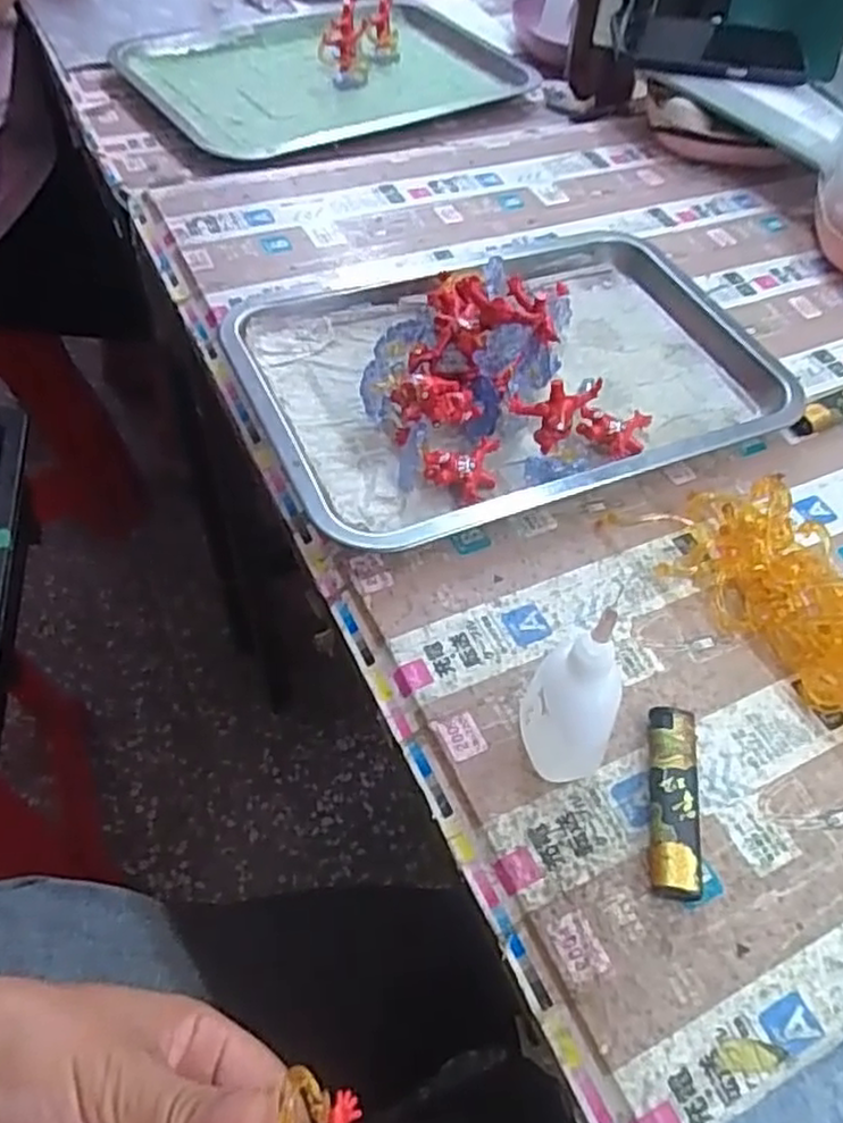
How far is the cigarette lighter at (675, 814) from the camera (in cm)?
32.6
